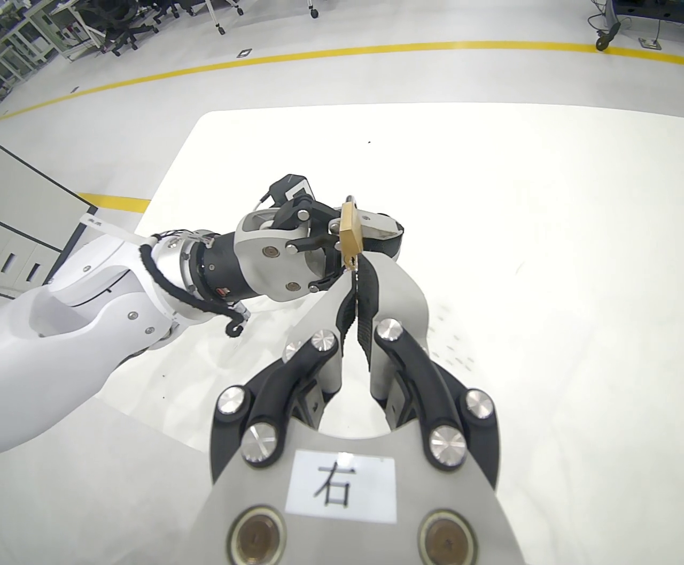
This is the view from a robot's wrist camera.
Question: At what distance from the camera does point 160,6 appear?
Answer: Somewhere near 115 inches.

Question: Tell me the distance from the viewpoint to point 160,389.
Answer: 14 inches, roughly.

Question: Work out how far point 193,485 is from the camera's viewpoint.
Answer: Roughly 39 inches from the viewpoint.

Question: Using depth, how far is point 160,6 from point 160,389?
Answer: Roughly 194 inches in a straight line.

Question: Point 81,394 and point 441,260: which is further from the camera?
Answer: The more distant is point 441,260.

